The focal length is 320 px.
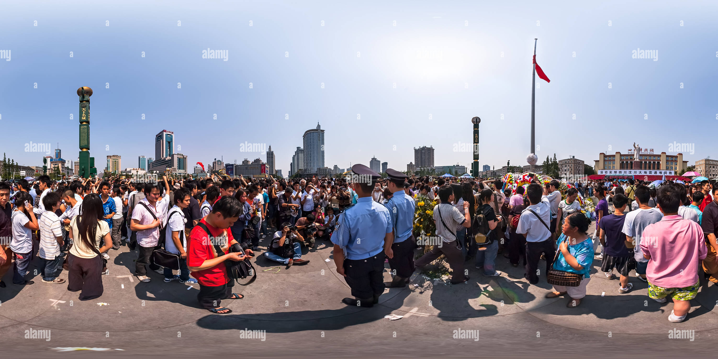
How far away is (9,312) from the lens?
4316mm

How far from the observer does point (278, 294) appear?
5.21 meters

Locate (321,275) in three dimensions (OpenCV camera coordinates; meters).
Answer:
(-0.71, 1.84, 6.18)

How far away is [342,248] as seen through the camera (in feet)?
13.8

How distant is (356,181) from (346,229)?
25.0 inches

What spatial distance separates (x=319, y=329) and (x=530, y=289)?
3362 mm

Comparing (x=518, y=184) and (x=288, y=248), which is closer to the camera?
(x=288, y=248)

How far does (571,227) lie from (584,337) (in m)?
1.37

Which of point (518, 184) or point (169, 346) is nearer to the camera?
point (169, 346)

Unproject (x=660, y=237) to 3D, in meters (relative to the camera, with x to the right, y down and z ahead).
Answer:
(3.76, 0.72, 4.05)

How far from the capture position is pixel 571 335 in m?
3.79

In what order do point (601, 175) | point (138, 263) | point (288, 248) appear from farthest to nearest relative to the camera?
1. point (601, 175)
2. point (288, 248)
3. point (138, 263)

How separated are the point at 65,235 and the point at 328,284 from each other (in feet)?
20.3

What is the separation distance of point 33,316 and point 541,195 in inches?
297

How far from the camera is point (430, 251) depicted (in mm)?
5754

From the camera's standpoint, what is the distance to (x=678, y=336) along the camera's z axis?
3.69 metres

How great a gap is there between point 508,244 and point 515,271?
0.57m

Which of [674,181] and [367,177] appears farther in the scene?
[674,181]

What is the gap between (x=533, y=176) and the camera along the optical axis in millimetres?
9047

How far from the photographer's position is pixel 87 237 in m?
4.68

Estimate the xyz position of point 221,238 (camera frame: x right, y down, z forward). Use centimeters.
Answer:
(-188, 81, 444)

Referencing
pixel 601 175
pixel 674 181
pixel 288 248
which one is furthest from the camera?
pixel 601 175

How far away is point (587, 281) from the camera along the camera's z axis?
450 cm
